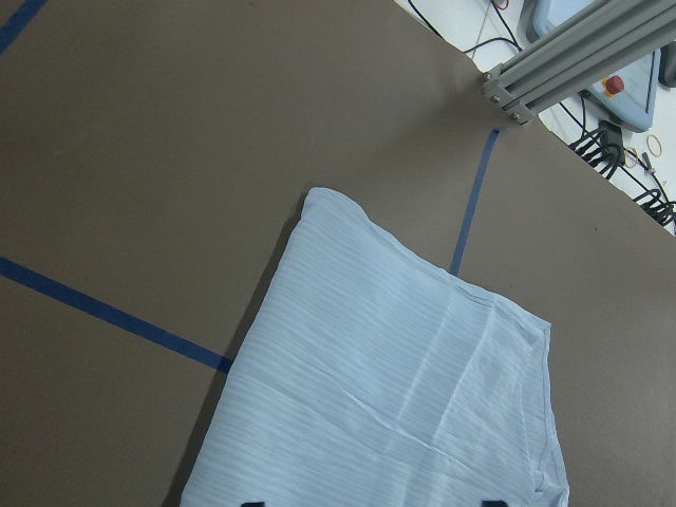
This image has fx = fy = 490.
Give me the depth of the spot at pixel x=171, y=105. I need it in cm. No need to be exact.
37
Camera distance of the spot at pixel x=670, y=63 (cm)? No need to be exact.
96
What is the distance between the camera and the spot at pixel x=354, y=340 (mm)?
402
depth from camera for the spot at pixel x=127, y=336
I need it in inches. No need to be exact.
13
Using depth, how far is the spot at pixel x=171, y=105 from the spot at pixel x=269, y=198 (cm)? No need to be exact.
10
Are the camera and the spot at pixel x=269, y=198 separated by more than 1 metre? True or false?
false
